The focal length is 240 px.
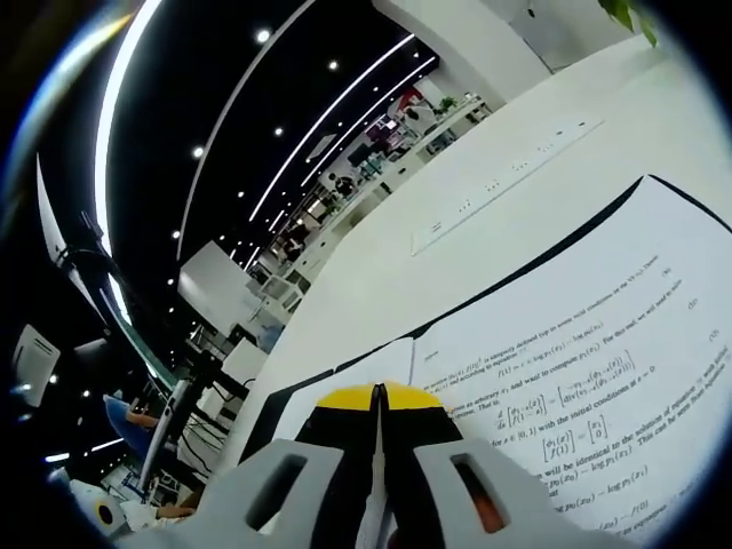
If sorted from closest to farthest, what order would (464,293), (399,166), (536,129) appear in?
(464,293)
(536,129)
(399,166)

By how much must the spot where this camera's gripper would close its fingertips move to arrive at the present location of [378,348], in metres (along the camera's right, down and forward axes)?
(-0.001, -0.001, 0.083)

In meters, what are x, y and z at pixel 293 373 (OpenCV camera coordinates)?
(-0.121, 0.139, 0.326)

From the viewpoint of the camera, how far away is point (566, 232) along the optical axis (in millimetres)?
118

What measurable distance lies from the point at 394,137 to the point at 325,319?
444.7cm

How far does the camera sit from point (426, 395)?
0.094 metres

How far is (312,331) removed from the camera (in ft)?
1.317

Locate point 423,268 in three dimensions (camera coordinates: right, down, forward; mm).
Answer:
(51, -12, 249)

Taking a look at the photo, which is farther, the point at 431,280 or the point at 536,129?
the point at 536,129

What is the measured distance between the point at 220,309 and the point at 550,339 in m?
4.563

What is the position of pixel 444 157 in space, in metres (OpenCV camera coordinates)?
(0.214, -0.377, 0.654)

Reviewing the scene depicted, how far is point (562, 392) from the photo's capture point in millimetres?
63

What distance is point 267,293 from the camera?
3119 mm

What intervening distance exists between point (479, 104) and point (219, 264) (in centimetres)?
479.2

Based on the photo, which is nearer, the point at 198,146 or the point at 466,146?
the point at 466,146

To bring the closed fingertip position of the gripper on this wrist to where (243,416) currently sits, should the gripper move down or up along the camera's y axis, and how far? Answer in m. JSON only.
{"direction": "down", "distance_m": 0.207}

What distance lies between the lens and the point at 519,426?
6.8 cm

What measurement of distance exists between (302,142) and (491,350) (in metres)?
5.376

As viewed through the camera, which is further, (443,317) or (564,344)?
(443,317)

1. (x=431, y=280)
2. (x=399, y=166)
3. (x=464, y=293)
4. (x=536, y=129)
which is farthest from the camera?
(x=399, y=166)

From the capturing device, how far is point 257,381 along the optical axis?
463 mm

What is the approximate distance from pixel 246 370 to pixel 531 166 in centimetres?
200.4

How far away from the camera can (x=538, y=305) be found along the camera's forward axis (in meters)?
0.101

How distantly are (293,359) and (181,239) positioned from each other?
13.812 feet

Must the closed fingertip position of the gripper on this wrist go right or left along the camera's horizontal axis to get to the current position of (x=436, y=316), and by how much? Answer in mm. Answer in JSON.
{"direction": "right", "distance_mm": 42}

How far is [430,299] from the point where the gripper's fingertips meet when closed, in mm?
97

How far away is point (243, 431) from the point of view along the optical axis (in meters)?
0.313
